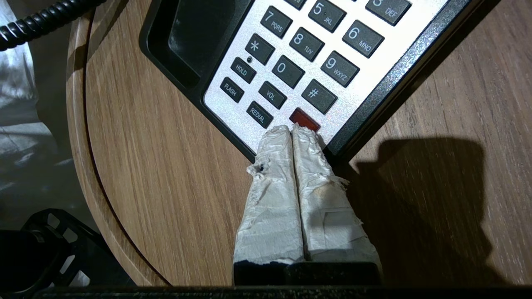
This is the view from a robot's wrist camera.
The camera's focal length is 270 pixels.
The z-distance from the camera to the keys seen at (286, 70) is 13.8 cm.
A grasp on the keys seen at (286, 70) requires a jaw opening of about 1.0 cm.
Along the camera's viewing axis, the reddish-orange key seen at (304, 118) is 13.6 cm out.
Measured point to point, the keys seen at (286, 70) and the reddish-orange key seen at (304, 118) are 2.6 cm apart.
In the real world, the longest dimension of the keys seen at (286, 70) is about 1.6 cm.
